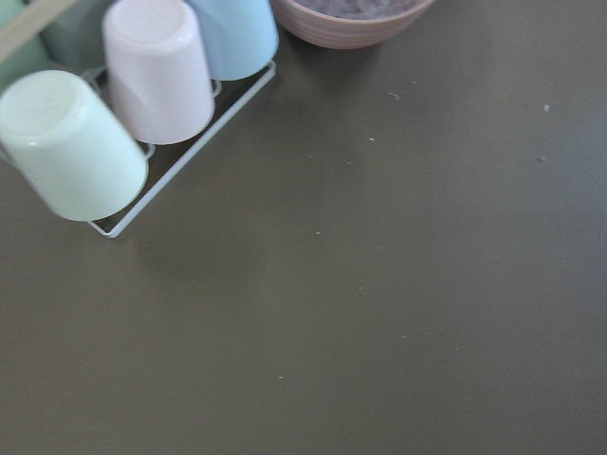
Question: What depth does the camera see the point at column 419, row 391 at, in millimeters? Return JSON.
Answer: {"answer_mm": 395}

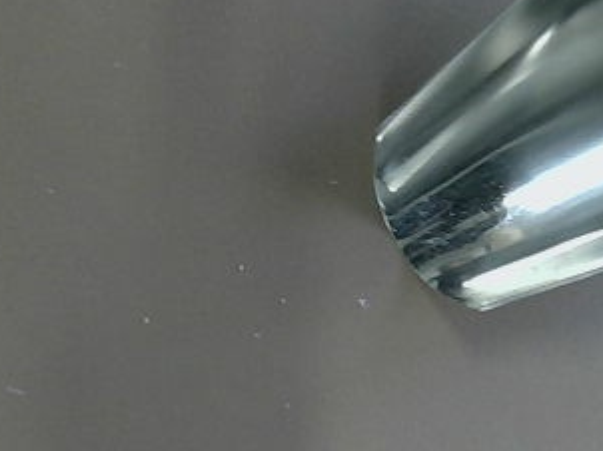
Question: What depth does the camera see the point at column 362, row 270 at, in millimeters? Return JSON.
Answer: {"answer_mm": 319}

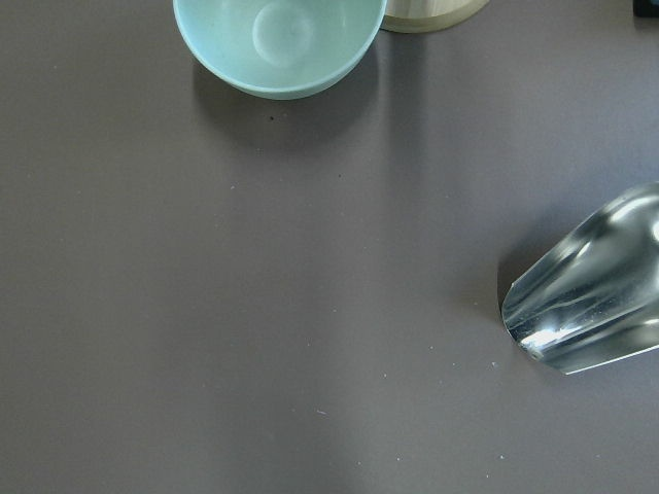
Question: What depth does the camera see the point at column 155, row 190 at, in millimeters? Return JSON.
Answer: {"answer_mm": 346}

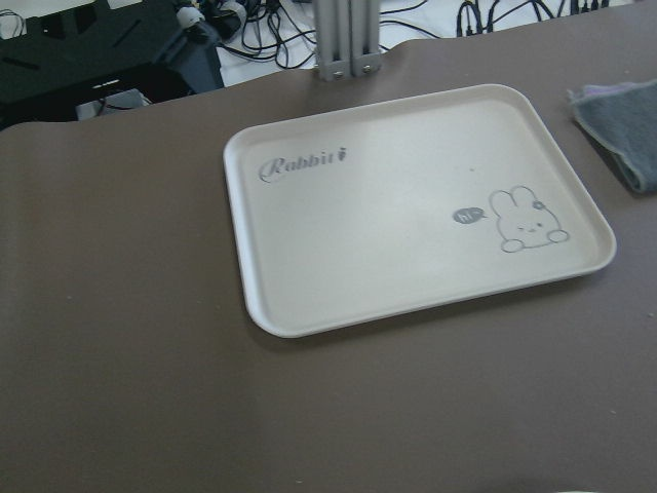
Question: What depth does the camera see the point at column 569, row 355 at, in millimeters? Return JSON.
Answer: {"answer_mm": 353}

